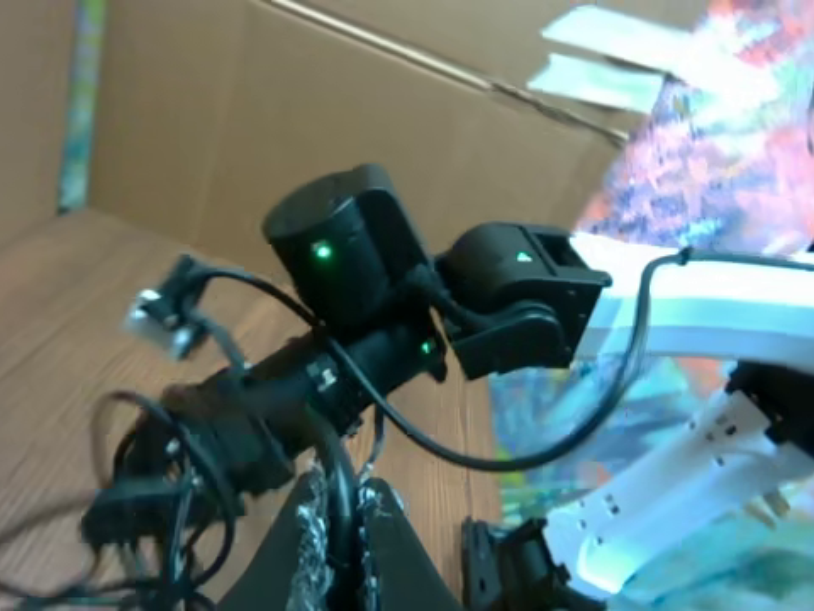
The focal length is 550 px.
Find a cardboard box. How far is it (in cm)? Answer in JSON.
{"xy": [263, 94], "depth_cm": 86.7}
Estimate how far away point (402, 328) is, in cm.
29.9
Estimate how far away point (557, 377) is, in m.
1.051
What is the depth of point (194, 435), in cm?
26.4
